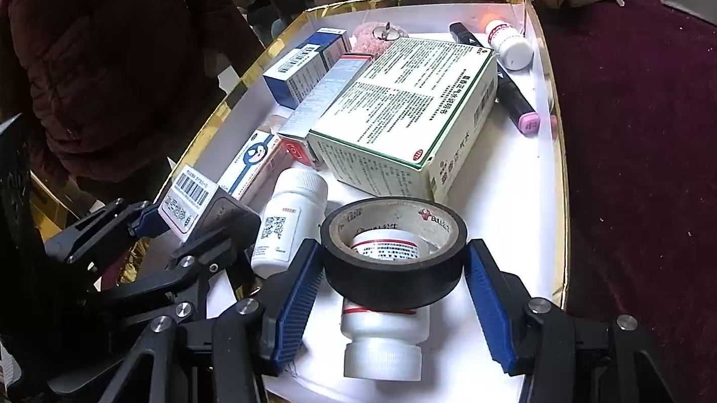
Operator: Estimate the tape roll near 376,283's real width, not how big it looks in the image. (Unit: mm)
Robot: ~51 mm.
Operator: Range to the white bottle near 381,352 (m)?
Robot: ~0.098 m.
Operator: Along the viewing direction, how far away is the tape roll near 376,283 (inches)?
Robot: ~4.0 in.
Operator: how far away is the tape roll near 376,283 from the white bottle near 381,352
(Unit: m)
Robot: ~0.027 m.
